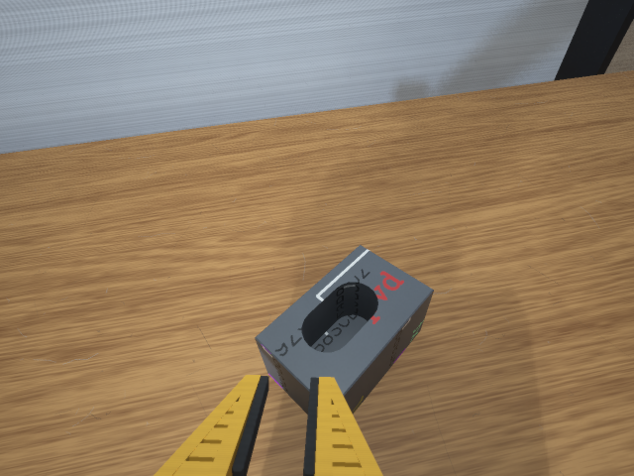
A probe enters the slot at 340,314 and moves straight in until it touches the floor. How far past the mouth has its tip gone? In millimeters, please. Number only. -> 26
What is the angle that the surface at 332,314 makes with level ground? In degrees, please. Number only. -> 90
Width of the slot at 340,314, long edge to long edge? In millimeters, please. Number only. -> 19
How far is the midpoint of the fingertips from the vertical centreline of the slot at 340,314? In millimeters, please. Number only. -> 36
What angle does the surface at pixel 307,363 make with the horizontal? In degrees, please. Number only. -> 0
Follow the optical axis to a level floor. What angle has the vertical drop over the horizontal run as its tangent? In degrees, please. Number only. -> 46
